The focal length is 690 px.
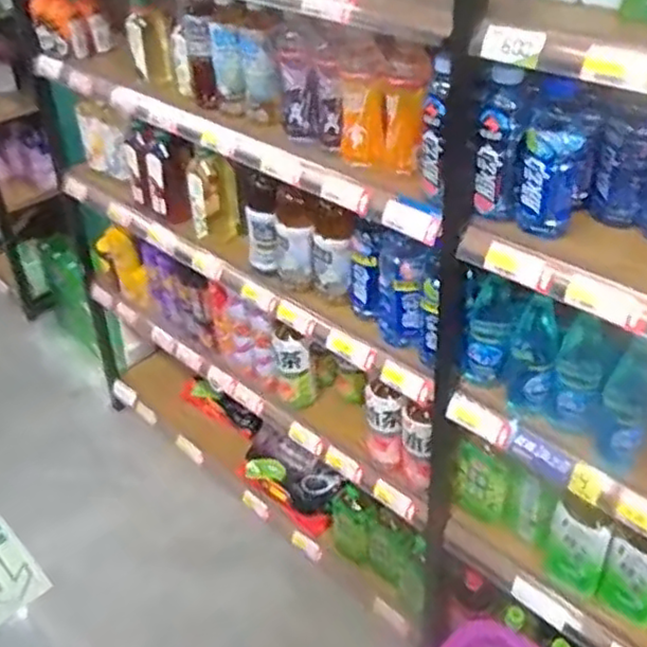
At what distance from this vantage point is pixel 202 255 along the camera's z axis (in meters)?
1.48

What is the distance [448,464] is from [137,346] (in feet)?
4.32

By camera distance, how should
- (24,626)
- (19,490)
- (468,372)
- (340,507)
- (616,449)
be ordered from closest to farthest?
(616,449) < (468,372) < (340,507) < (24,626) < (19,490)

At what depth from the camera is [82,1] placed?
1494mm

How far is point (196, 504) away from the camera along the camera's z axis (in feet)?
6.55

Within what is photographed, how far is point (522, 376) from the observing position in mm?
1021

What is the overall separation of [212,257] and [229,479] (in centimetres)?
74.0

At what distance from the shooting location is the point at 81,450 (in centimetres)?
218.3

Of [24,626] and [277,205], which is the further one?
[24,626]

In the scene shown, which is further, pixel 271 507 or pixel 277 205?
pixel 271 507

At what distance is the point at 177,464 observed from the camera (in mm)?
2066

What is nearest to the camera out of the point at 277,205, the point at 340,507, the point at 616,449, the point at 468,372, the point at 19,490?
the point at 616,449

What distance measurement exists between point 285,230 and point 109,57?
641mm

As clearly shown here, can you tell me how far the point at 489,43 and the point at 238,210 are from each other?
2.745ft

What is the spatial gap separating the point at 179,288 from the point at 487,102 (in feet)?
3.45

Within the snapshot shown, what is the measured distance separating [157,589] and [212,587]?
15.4cm

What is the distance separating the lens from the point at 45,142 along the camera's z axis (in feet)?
7.88

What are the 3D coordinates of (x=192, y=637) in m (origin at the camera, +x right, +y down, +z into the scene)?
(-0.300, 0.739, 1.854)

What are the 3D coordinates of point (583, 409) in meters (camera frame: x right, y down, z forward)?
(0.360, 0.115, 0.940)

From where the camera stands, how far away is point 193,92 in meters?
1.33

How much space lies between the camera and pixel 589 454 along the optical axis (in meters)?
0.95

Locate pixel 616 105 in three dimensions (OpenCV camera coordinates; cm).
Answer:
(35.3, -26.1, 76.7)

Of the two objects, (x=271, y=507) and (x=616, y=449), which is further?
(x=271, y=507)
